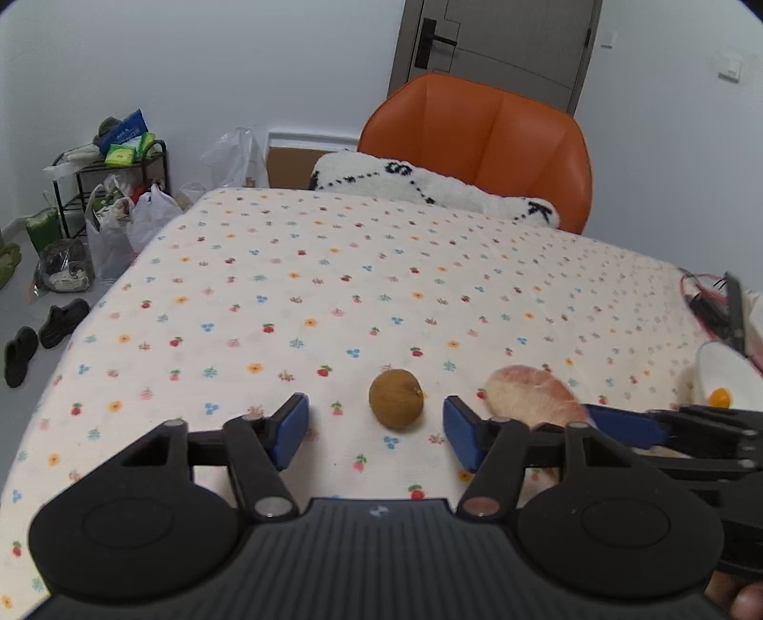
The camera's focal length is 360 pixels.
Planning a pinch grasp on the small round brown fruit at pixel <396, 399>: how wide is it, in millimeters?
Somewhere near 25 mm.

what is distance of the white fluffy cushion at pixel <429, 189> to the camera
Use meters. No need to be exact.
Close to 0.61 m.

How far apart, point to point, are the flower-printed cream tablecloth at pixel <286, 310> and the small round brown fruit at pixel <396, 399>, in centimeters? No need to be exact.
Just about 10 cm.

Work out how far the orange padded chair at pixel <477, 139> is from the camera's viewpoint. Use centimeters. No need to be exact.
I'd say 65 cm.

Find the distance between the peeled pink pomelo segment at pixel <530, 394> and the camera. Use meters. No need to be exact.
The depth is 0.17 m.

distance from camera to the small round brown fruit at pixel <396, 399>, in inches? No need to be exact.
That's 6 in.

